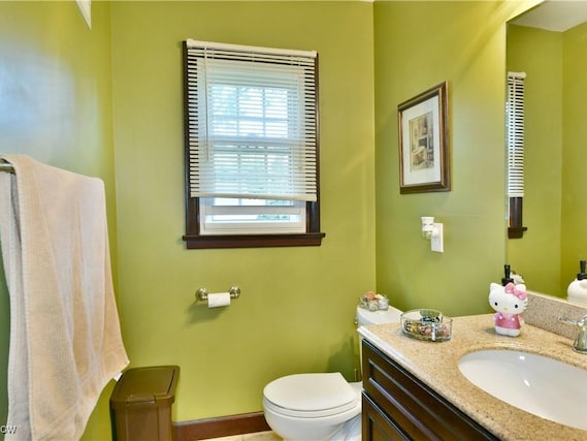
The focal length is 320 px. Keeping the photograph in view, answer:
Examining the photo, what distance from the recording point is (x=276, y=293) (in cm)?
203

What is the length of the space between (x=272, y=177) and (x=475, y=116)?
111 centimetres

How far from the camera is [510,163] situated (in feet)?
4.25

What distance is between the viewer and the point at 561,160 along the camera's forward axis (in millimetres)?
1121

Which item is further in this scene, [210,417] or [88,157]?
[210,417]

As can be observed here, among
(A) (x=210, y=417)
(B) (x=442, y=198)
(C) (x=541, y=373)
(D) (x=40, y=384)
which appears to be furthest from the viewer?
(A) (x=210, y=417)

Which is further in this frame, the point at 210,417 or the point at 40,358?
the point at 210,417

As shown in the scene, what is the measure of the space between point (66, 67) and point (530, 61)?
1.76 meters

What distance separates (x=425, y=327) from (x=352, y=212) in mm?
1125

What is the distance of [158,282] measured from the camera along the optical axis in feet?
6.12

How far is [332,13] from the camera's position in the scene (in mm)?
2077

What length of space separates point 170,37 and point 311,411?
2.17m

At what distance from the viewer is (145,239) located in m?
1.85

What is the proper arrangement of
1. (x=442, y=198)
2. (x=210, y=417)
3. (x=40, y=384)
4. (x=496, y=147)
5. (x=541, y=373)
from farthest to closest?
(x=210, y=417)
(x=442, y=198)
(x=496, y=147)
(x=541, y=373)
(x=40, y=384)

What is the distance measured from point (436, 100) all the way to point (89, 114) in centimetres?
165

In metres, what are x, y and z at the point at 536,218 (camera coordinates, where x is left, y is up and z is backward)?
(-0.92, 0.01, -1.21)

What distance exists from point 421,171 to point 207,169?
3.97 feet

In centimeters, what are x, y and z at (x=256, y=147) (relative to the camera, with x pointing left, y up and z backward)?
(23, 45, -196)

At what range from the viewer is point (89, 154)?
1.40 m

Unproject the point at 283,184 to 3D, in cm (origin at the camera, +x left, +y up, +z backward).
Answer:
(7, 23, -200)

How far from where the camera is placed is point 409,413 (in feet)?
3.05

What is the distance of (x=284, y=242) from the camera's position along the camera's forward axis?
2.02m

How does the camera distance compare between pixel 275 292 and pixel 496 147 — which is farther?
pixel 275 292
